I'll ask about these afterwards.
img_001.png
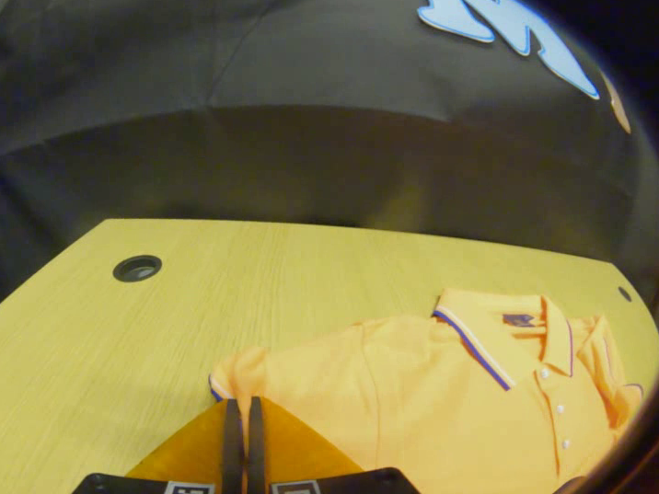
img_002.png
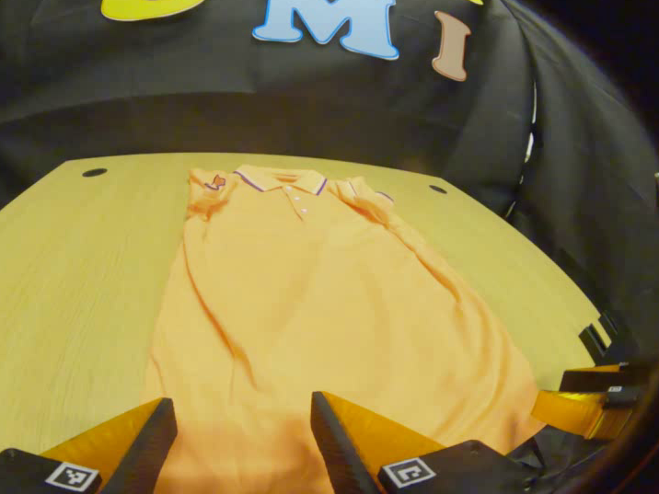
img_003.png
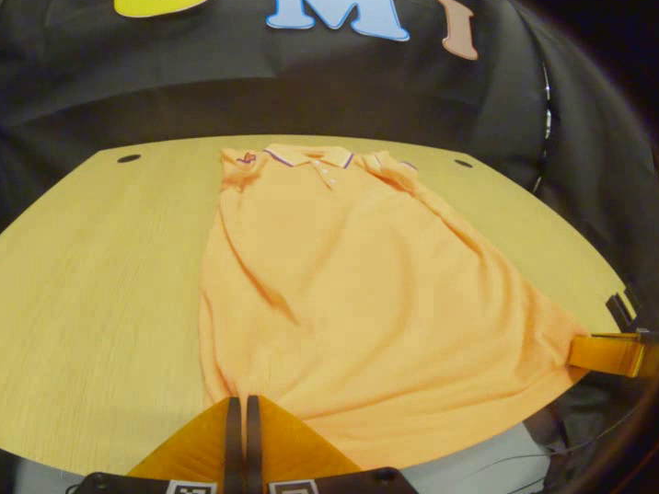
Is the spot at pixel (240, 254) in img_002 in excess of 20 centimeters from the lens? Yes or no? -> yes
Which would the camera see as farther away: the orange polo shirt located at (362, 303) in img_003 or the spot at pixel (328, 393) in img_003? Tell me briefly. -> It's the orange polo shirt located at (362, 303) in img_003.
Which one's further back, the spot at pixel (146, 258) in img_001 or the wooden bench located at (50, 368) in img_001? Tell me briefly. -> The spot at pixel (146, 258) in img_001 is the farther one.
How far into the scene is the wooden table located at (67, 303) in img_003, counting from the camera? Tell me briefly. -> Somewhere near 18.5 centimeters.
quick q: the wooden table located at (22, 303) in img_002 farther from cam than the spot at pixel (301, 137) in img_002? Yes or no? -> no
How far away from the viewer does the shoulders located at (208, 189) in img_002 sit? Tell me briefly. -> It's roughly 36.0 centimeters from the lens.
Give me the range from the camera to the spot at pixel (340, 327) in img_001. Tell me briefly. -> Roughly 23.4 centimeters from the viewpoint.
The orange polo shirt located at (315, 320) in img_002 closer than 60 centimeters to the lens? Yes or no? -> yes
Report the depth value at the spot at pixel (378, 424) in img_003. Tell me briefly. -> It's about 15.6 centimeters away.
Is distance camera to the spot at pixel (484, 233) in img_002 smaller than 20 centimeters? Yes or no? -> no
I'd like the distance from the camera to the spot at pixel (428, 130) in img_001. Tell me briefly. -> Maybe 36.1 centimeters.
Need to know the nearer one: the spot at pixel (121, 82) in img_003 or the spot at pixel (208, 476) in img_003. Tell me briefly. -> The spot at pixel (208, 476) in img_003 is closest.
